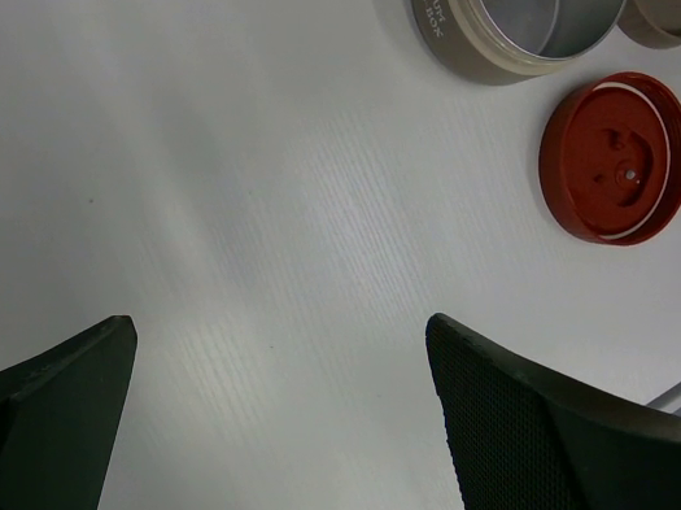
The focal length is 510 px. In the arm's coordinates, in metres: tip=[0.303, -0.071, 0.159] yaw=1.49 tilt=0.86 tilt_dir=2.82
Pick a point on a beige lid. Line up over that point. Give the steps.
Beige lid: at (650, 21)
Where the gripper would land: (211, 287)
Offset right in the picture ≈ 0.297 m
Offset up in the picture ≈ 0.173 m
Picture right, in the arm's axes = (cos(yaw), sin(yaw)) = (cos(1.49), sin(1.49)) = (0.081, 0.997)
Picture up, in the arm's axes = (-sin(yaw), cos(yaw)) = (-0.997, 0.081)
Move = offset right × picture right + offset up × picture up = 0.297 × (0.081, 0.997) + 0.173 × (-0.997, 0.081) = (-0.148, 0.310) m
New position = tip + move = (0.303, -0.071) + (-0.148, 0.310) = (0.155, 0.239) m
Length of the move = √((-0.148)² + 0.310²) = 0.344 m
Lined up already (within 0.02 m)? 0.344 ≥ 0.02, so no
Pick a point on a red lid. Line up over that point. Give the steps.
Red lid: at (610, 174)
Where the gripper would land: (211, 287)
Offset right in the picture ≈ 0.282 m
Offset up in the picture ≈ 0.071 m
Picture right, in the arm's axes = (cos(yaw), sin(yaw)) = (cos(1.49), sin(1.49)) = (0.081, 0.997)
Picture up, in the arm's axes = (-sin(yaw), cos(yaw)) = (-0.997, 0.081)
Move = offset right × picture right + offset up × picture up = 0.282 × (0.081, 0.997) + 0.071 × (-0.997, 0.081) = (-0.048, 0.287) m
New position = tip + move = (0.303, -0.071) + (-0.048, 0.287) = (0.255, 0.216) m
Length of the move = √((-0.048)² + 0.287²) = 0.291 m
Lined up already (within 0.02 m)? 0.291 ≥ 0.02, so no
